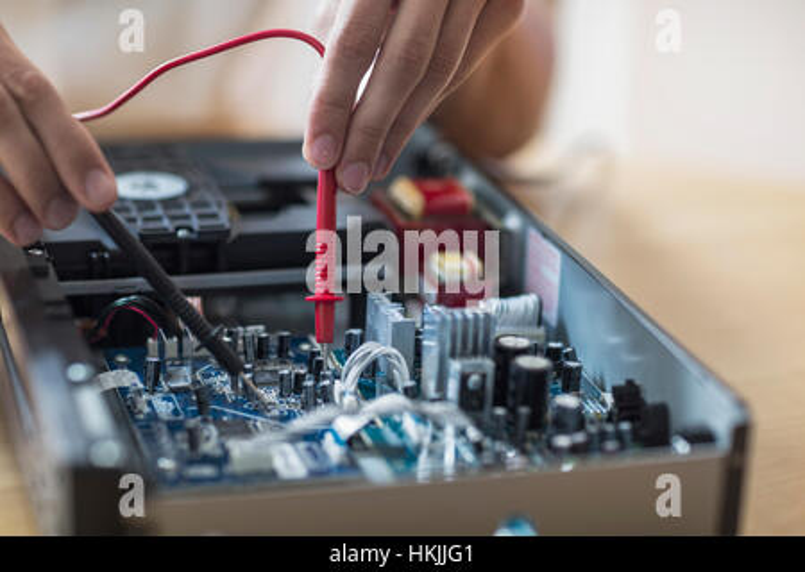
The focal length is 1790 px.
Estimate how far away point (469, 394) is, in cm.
75.7
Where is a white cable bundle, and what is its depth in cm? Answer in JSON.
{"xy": [367, 415], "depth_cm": 74.1}
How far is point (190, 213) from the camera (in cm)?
90.5
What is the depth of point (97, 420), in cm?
66.4
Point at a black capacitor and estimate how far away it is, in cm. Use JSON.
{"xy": [505, 365], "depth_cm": 76.6}
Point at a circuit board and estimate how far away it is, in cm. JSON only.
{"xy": [319, 445], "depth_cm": 72.8}
